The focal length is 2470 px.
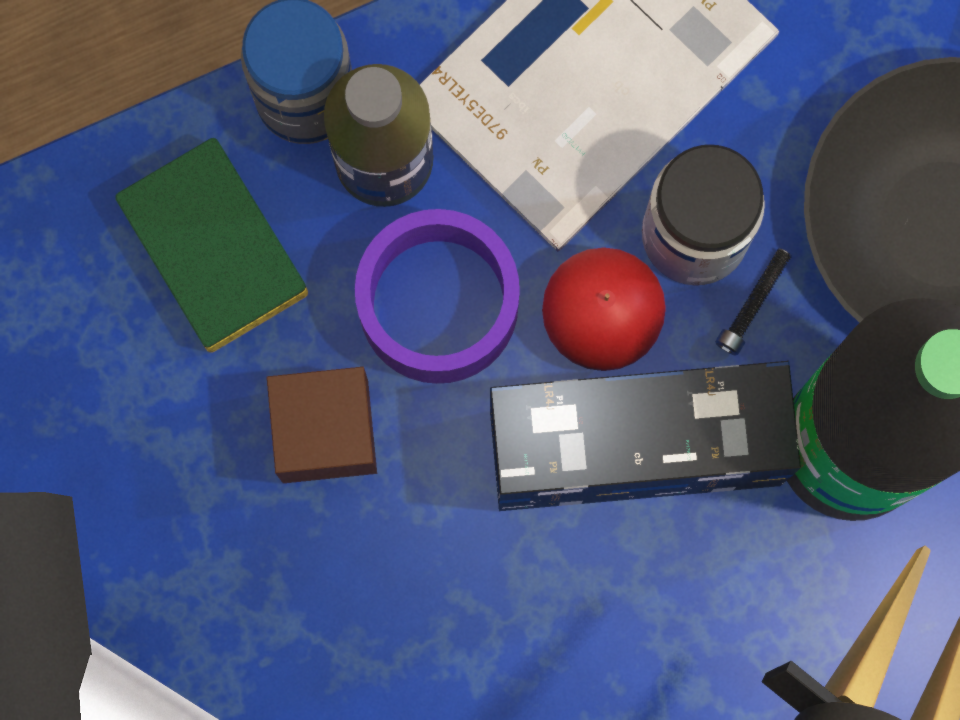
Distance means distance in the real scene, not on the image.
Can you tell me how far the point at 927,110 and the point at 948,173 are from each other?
0.04 m

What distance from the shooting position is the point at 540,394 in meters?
1.34

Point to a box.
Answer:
(644,435)

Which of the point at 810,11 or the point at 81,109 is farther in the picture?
the point at 81,109

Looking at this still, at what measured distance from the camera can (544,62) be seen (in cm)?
145.7

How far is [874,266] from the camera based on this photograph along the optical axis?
144.2cm

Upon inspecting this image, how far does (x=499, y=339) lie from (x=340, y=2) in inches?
41.46

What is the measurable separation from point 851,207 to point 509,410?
10.03 inches

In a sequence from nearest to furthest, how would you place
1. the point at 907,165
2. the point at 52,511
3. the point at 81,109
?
the point at 52,511
the point at 907,165
the point at 81,109

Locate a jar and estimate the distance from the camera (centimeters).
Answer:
[702, 214], 134.7 centimeters

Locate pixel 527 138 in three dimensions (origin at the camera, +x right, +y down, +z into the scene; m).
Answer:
(0.028, -0.130, 1.450)

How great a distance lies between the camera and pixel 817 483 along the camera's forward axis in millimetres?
1350

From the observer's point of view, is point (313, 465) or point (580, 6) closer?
point (313, 465)

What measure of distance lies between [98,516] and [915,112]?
53.1 centimetres

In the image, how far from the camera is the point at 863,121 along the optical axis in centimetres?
143.2

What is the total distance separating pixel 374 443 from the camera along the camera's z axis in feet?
4.70

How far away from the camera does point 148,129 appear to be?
1461mm

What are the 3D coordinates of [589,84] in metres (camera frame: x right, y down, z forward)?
(0.065, -0.163, 1.455)

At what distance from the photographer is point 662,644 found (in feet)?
4.64
